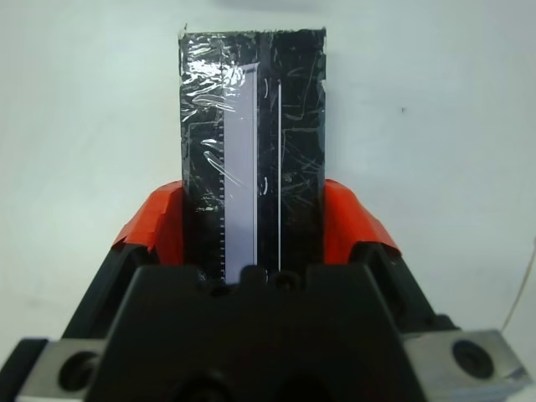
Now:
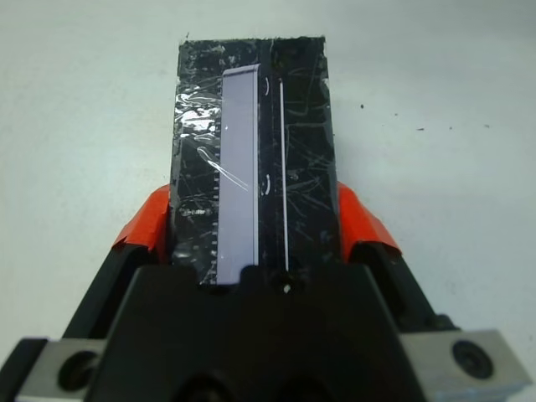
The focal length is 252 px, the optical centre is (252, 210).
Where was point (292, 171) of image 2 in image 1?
moved
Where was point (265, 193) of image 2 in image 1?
moved
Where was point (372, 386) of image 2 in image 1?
on the gripper
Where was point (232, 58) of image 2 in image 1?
moved
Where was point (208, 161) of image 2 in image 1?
moved
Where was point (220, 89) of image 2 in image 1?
moved
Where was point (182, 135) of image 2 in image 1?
moved
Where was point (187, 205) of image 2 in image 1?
moved
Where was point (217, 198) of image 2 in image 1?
moved
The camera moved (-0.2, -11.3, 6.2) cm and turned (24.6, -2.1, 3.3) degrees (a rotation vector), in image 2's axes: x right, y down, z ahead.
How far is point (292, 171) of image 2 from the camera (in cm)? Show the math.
Match in image 1: it moved, so can't triangulate
Depth by eye ≈ 9.8 cm
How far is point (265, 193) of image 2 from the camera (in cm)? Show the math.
Match in image 1: it moved, so can't triangulate
Depth by eye ≈ 9.7 cm
